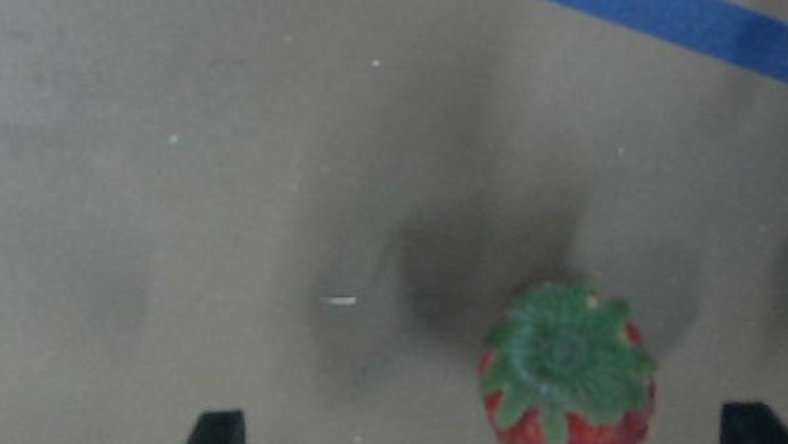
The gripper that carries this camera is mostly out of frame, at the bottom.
Operator: Say whether the small red green-capped strawberry at (567, 364) is less than 0.9 cm from the pincer tips.
Robot: No.
